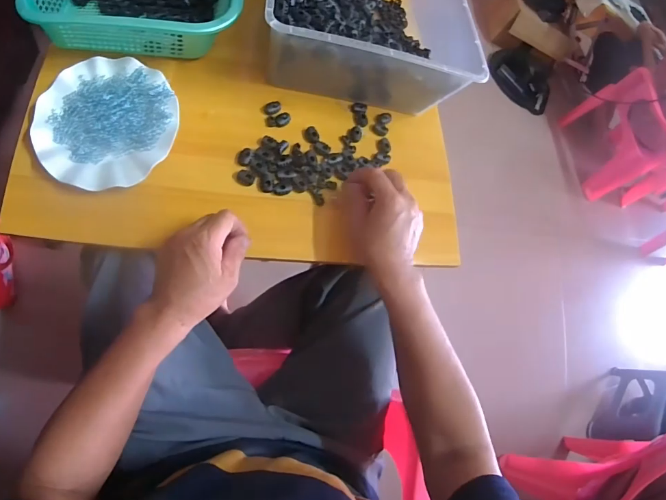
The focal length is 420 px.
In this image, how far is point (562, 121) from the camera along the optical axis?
150.1cm

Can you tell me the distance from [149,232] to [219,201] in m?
0.089

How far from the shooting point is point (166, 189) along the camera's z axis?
0.440 meters

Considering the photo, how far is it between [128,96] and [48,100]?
0.107m

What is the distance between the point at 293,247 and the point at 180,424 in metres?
0.252

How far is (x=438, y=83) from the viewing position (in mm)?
564

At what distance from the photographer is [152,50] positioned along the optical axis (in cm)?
46.3

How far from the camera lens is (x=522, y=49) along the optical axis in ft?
4.721

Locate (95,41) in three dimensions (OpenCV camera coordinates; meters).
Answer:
(-0.299, -0.263, 0.429)

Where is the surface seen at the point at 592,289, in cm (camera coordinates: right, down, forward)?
(94.6, 17.2, 131.8)

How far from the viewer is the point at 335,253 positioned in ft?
1.673

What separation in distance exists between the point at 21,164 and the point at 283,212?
12.97 inches

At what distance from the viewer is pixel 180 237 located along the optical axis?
39.1 cm

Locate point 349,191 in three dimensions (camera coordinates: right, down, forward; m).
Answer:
(0.021, -0.070, 0.509)

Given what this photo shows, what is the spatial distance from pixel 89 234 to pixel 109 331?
120mm

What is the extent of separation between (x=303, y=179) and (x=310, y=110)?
4.22 inches

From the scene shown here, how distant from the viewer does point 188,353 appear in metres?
0.506

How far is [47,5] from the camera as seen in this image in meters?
0.404
